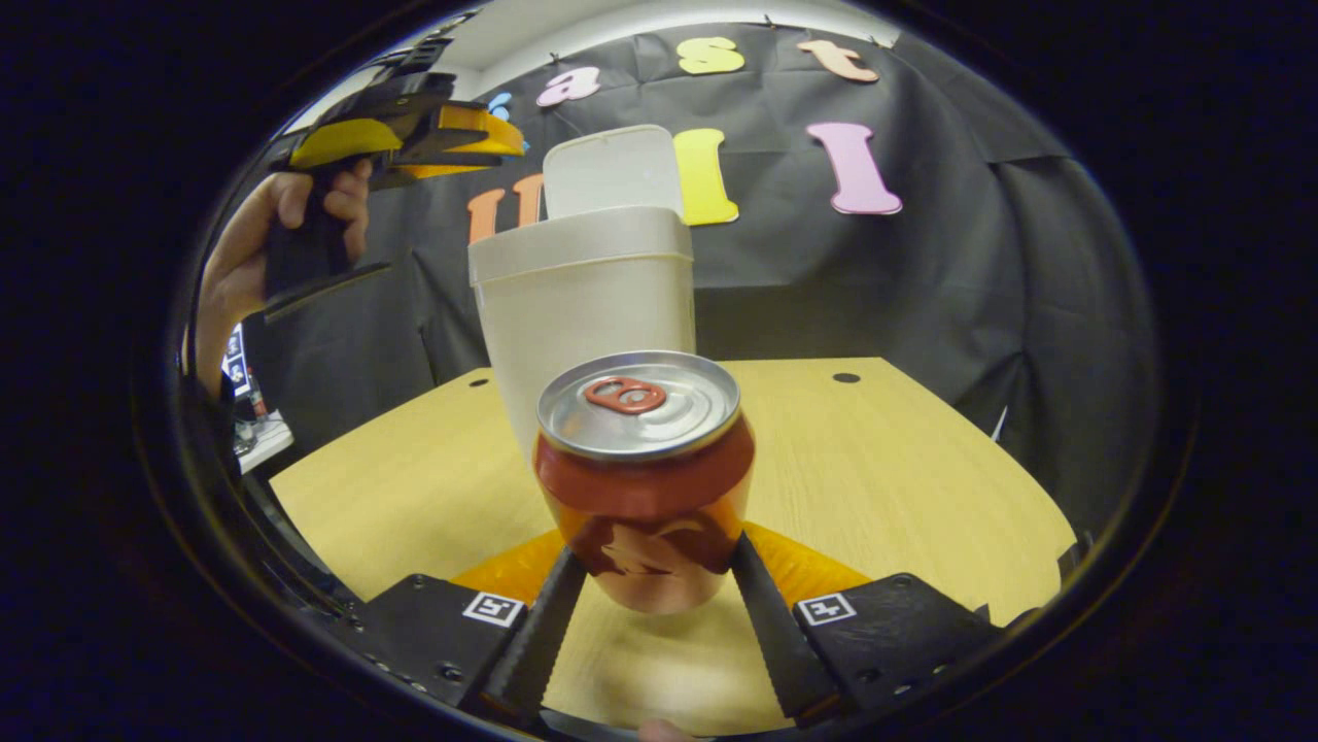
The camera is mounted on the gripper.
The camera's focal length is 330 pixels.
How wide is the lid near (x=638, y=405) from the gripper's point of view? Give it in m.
Probably around 0.06 metres.
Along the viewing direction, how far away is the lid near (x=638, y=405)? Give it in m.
Looks like 0.09 metres.
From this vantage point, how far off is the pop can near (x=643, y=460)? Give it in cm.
It's roughly 7 centimetres from the lens.
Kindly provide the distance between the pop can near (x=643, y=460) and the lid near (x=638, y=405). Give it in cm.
I get 2 centimetres.
